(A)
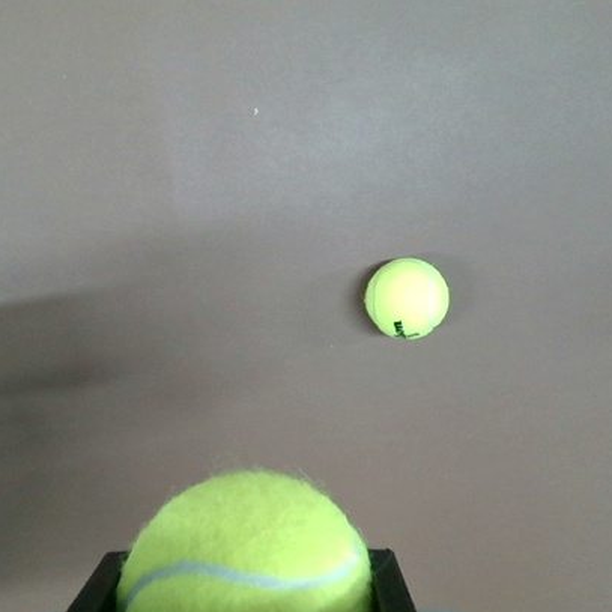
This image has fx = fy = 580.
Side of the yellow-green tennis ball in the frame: right.
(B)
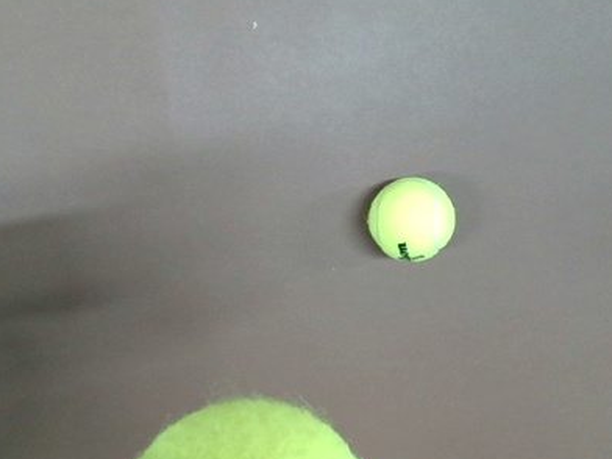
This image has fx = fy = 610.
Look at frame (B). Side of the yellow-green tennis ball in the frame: right.
